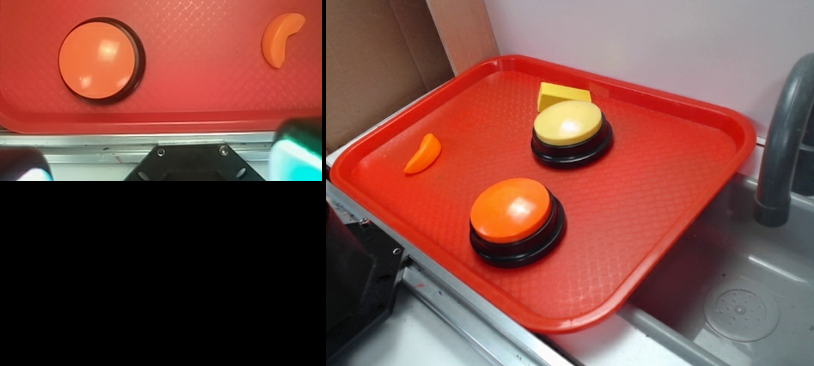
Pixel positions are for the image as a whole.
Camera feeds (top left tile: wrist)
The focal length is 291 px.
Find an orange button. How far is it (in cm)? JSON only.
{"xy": [98, 59], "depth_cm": 26.6}
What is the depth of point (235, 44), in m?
0.300
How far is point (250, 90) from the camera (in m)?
0.296
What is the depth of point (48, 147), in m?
0.293
